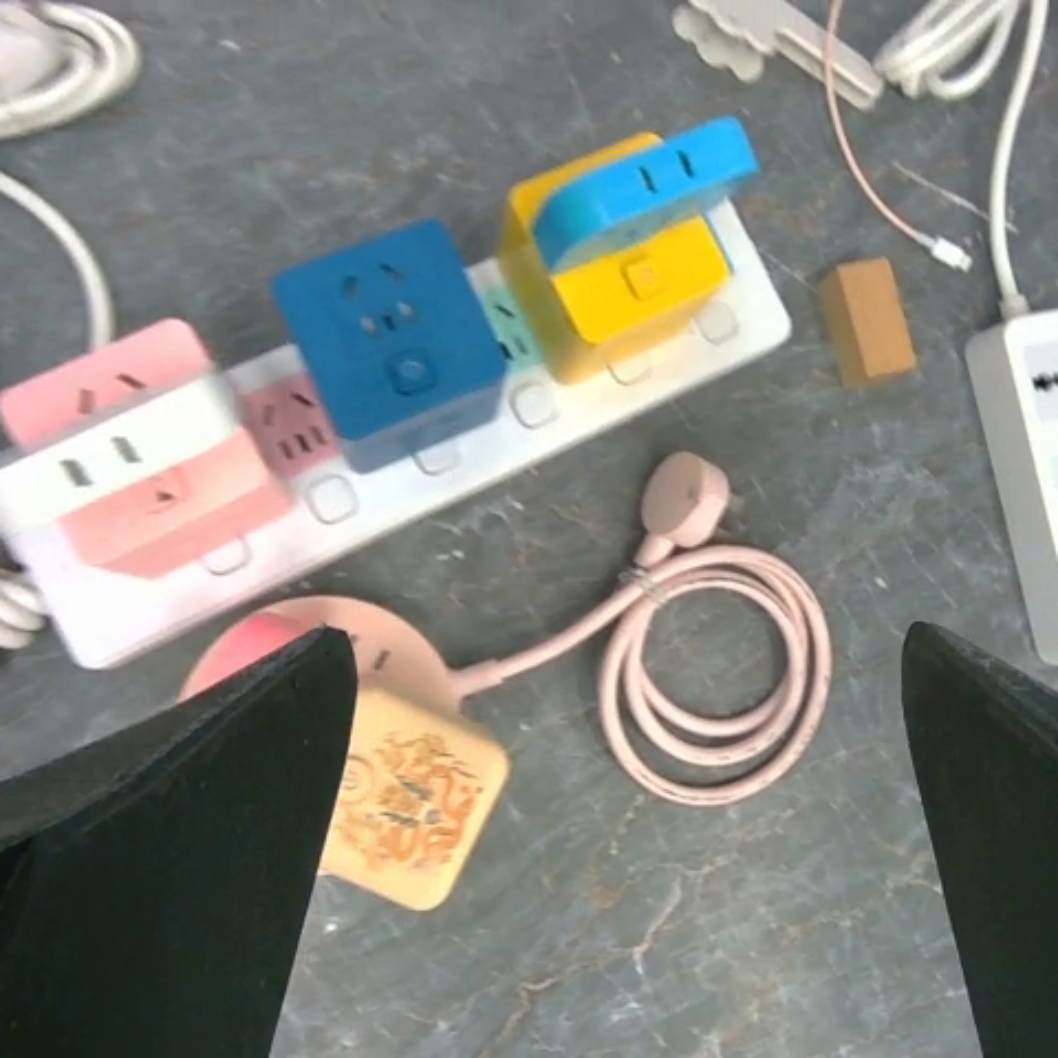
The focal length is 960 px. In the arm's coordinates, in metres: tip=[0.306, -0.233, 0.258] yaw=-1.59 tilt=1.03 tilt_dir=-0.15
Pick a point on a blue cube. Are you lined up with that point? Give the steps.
Blue cube: pixel (378, 303)
Going straight down, the gripper lands at: (505, 654)
Offset right in the image ≈ -0.047 m
Offset up in the image ≈ 0.111 m
Image right, in the arm's axes = (cos(yaw), sin(yaw)) = (cos(-1.59), sin(-1.59)) = (-0.019, -1.000)
Image up, in the arm's axes = (-sin(yaw), cos(yaw)) = (1.000, -0.019)
Move = offset right * image right + offset up * image up = -0.047 * (-0.019, -1.000) + 0.111 * (1.000, -0.019) = (0.112, 0.045) m
Goal = tip + move = (0.306, -0.233) + (0.112, 0.045) = (0.418, -0.188) m
Length of the move = sqrt(0.112^2 + 0.045^2) = 0.121 m
Lined up (within 0.02 m)? 0.121 >= 0.02, so no
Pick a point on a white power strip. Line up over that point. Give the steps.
White power strip: pixel (1032, 358)
Going straight down, the gripper lands at: (505, 654)
Offset right in the image ≈ 0.229 m
Offset up in the image ≈ 0.127 m
Image right, in the arm's axes = (cos(yaw), sin(yaw)) = (cos(-1.59), sin(-1.59)) = (-0.019, -1.000)
Image up, in the arm's axes = (-sin(yaw), cos(yaw)) = (1.000, -0.019)
Move = offset right * image right + offset up * image up = 0.229 * (-0.019, -1.000) + 0.127 * (1.000, -0.019) = (0.123, -0.231) m
Goal = tip + move = (0.306, -0.233) + (0.123, -0.231) = (0.429, -0.464) m
Length of the move = sqrt(0.123^2 + (-0.231)^2) = 0.262 m
Lined up before moving (within 0.02 m)? 0.262 >= 0.02, so no
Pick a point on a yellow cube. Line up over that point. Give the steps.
Yellow cube: pixel (424, 772)
Going straight down, the gripper lands at: (505, 654)
Offset right in the image ≈ -0.030 m
Offset up in the image ≈ -0.036 m
Image right, in the arm's axes = (cos(yaw), sin(yaw)) = (cos(-1.59), sin(-1.59)) = (-0.019, -1.000)
Image up, in the arm's axes = (-sin(yaw), cos(yaw)) = (1.000, -0.019)
Move = offset right * image right + offset up * image up = -0.030 * (-0.019, -1.000) + (-0.036) * (1.000, -0.019) = (-0.035, 0.031) m
Goal = tip + move = (0.306, -0.233) + (-0.035, 0.031) = (0.271, -0.202) m
Length of the move = sqrt((-0.035)^2 + 0.031^2) = 0.047 m
Lined up before moving (within 0.02 m)? 0.047 >= 0.02, so no
